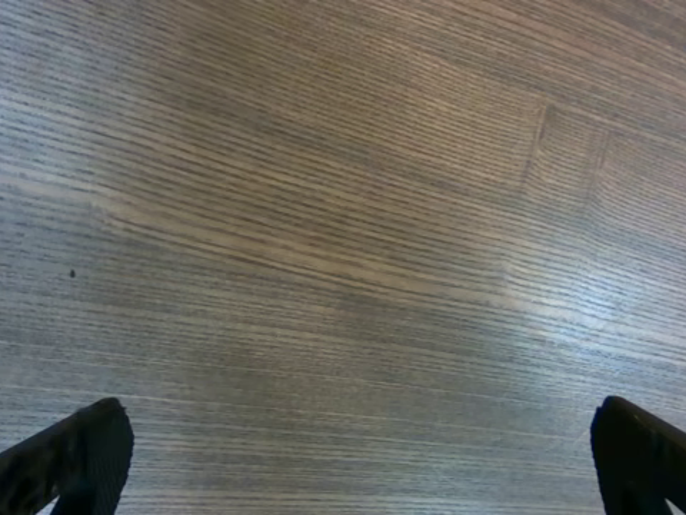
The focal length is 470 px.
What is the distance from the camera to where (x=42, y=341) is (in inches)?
6.37

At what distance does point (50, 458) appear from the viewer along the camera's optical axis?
0.075m

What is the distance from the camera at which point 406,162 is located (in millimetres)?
189

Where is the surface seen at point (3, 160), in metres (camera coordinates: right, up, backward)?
(-0.110, 0.031, -0.155)

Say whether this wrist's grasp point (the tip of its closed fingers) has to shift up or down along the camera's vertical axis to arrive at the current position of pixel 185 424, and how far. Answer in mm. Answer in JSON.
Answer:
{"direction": "down", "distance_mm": 28}

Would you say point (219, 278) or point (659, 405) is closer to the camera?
point (219, 278)

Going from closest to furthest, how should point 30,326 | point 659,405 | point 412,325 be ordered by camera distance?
point 30,326 → point 412,325 → point 659,405

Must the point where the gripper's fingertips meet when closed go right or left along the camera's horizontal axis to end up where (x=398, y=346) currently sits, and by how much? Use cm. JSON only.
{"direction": "right", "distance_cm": 2.0}

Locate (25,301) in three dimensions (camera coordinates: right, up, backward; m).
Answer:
(-0.106, -0.015, -0.159)

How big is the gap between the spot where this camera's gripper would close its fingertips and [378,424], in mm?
107

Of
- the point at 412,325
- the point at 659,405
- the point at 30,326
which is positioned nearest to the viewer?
the point at 30,326

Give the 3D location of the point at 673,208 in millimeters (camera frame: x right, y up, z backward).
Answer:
(167, 25, -225)

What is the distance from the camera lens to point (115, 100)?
16.1 centimetres

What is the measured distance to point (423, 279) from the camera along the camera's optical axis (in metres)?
0.195

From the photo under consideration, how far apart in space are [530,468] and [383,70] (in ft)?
0.631

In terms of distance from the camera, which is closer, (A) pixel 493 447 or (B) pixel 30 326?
(B) pixel 30 326

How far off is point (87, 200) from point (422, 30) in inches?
5.57

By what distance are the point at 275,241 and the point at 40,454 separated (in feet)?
0.372

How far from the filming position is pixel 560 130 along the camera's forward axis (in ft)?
0.674

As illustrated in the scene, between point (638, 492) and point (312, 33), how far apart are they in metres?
0.171

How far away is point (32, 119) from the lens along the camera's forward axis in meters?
0.156

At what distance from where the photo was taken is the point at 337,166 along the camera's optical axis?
0.182 meters

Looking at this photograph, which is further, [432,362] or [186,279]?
[432,362]

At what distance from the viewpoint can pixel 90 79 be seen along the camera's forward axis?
159mm

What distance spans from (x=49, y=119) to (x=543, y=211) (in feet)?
0.644

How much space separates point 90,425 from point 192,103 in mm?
118

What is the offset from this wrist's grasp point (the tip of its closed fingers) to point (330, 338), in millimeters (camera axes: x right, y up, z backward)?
(-8, 2, -92)
